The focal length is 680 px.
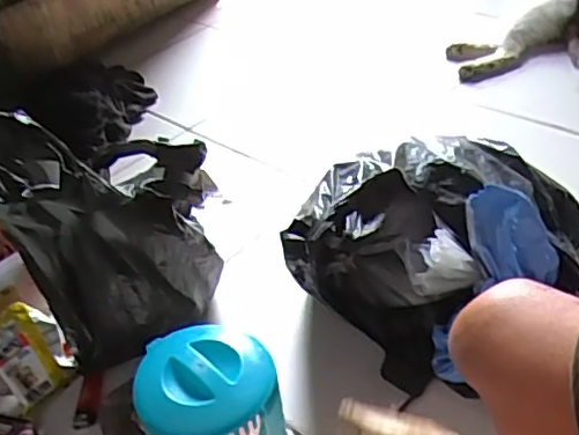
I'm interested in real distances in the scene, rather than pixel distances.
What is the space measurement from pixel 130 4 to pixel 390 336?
84.6 centimetres

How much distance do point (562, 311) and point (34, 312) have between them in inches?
21.16

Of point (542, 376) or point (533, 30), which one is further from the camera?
point (533, 30)

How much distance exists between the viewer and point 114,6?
4.008ft

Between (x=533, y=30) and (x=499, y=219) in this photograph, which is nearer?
(x=499, y=219)

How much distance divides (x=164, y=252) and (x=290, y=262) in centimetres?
12.6

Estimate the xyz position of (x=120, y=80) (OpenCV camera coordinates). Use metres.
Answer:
(-0.285, -0.231, 1.134)

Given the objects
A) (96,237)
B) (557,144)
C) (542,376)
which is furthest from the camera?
(557,144)

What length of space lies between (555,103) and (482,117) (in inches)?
4.27

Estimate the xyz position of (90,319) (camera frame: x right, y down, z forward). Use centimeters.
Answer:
(-19.7, 10.1, 66.4)

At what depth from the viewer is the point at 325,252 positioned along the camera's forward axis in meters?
0.63

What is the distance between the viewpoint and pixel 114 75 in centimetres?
114.4

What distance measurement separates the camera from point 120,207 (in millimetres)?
588

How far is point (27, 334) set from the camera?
70.7 cm

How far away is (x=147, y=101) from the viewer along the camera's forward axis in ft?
3.72

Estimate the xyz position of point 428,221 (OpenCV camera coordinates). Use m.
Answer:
(0.146, 0.004, 0.713)

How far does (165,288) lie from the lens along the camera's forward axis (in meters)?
0.70

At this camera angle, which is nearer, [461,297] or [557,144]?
[461,297]

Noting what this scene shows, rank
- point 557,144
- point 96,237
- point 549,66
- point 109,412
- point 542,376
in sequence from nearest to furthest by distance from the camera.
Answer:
point 542,376 → point 96,237 → point 109,412 → point 557,144 → point 549,66

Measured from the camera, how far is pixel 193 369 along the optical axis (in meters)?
0.49

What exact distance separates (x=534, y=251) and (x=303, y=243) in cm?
22.6

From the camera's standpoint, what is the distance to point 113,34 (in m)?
1.27

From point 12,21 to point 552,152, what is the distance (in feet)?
2.88
